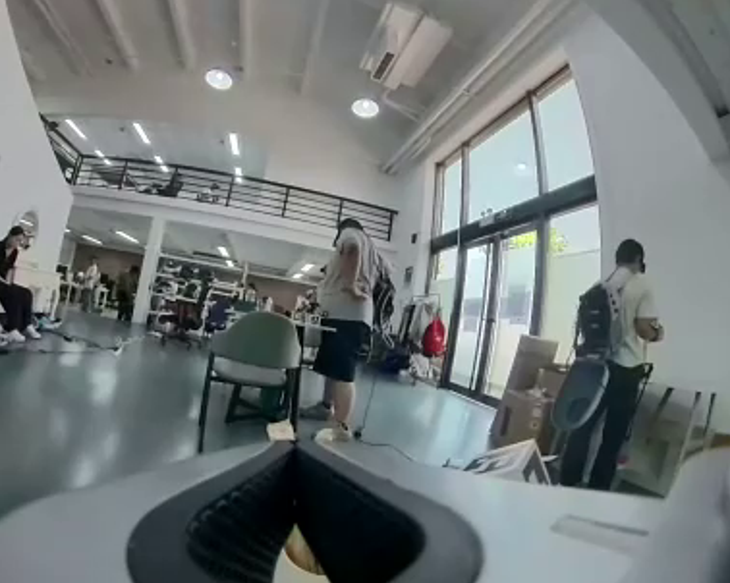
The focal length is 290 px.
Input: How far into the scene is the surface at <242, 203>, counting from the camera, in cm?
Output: I'd estimate 602.2cm.
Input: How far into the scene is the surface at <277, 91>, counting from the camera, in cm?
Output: I'd estimate 611.5cm.
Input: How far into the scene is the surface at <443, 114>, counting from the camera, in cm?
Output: I'd estimate 504.3cm.
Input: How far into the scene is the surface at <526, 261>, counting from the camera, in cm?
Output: I'd estimate 383.5cm.
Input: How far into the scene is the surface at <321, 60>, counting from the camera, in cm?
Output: I'd estimate 520.7cm.
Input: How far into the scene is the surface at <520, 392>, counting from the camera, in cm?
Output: I'd estimate 239.1cm.
